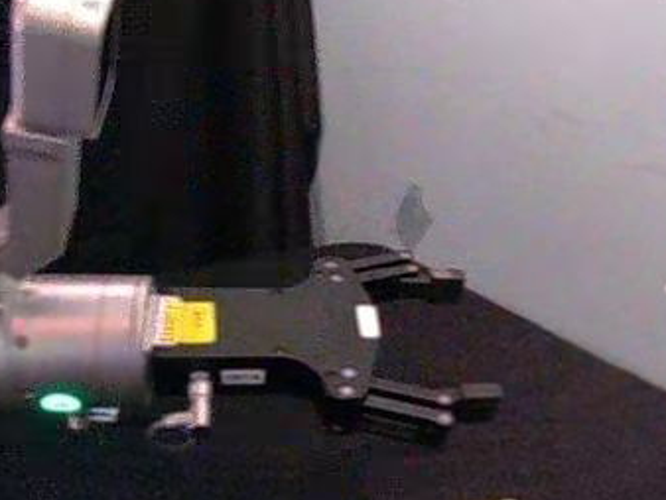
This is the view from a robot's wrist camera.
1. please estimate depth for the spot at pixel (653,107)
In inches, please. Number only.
20.6
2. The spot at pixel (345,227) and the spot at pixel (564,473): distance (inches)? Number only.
21.6
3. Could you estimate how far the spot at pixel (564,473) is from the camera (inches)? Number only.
17.9
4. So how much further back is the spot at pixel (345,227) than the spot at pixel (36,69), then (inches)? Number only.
28.4
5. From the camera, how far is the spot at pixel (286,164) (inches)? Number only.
38.5
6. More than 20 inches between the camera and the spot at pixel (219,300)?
No.
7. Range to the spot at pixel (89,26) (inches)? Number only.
9.3
